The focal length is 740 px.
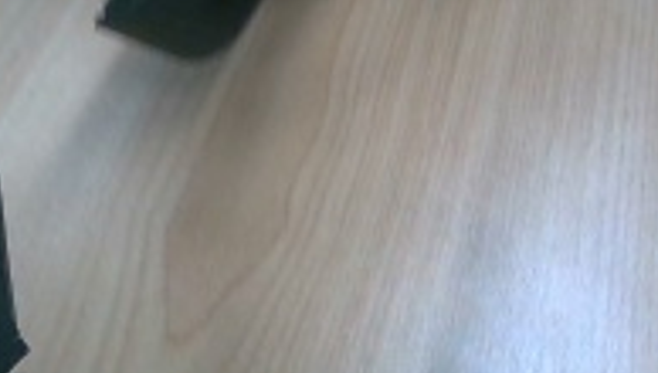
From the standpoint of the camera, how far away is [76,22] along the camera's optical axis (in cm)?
17.3

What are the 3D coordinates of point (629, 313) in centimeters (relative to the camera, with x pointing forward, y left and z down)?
(15.1, -6.0, 2.6)

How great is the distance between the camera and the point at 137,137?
0.159 meters

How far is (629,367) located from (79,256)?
0.110 meters

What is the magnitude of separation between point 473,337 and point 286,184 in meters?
0.049

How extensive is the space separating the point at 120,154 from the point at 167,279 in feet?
0.102

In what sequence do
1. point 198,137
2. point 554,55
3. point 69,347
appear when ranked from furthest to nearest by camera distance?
point 554,55
point 198,137
point 69,347

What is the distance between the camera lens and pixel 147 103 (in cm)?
16.4

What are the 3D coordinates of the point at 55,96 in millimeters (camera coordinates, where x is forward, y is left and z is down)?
(162, 61, -20)

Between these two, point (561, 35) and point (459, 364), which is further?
point (561, 35)

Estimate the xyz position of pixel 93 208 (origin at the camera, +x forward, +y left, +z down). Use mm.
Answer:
(149, 49, 5)

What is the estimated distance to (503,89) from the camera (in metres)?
0.176

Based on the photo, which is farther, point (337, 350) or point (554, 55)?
point (554, 55)

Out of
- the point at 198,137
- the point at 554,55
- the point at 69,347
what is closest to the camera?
the point at 69,347

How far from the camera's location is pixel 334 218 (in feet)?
0.507

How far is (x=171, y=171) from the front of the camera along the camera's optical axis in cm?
15.6

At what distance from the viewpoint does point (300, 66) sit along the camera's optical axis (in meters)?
0.173

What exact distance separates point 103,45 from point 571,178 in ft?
0.364

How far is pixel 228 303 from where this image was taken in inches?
5.62

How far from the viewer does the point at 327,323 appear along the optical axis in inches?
5.63

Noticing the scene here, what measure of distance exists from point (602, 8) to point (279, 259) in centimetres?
11.0
